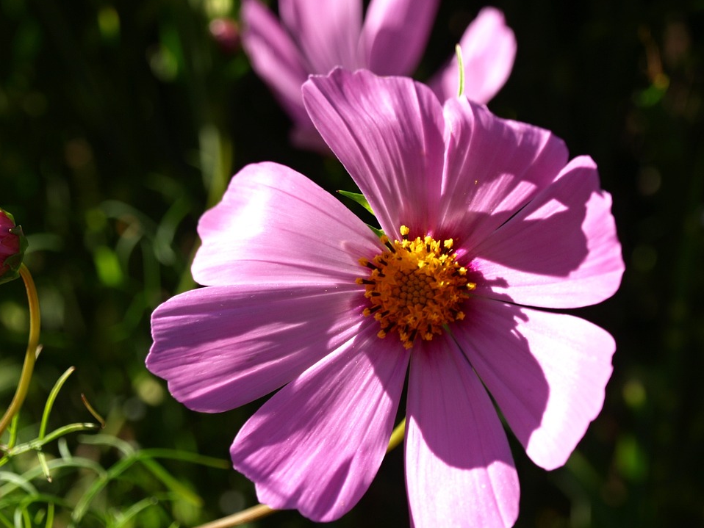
<question>How far apart, point to point, are the spot at (394, 155) and the flower disc floret seen at (415, 288)?
[a] 22mm
[b] 33mm</question>
<answer>[a]</answer>
<question>How far does the pink cosmos flower seen at (403, 313) sit from the spot at (541, 352)?
[a] 12mm
[b] 101mm
[c] 49mm
[d] 24mm</question>
<answer>[d]</answer>
<question>How far is the pink petal seen at (455, 460) from me, looking through this camera?
[a] 98mm
[b] 61mm
[c] 157mm</question>
<answer>[c]</answer>
<question>The flower disc floret seen at (415, 288) — depth?
[a] 37mm
[b] 362mm
[c] 79mm
[d] 169mm</question>
<answer>[d]</answer>
<question>Need depth of the pink cosmos flower seen at (403, 313) from the camera.
[a] 361mm
[b] 170mm</question>
<answer>[b]</answer>
<question>From this vantage point, how far off is the spot at (305, 364)?
[a] 239mm
[b] 79mm
[c] 165mm
[d] 114mm</question>
<answer>[c]</answer>
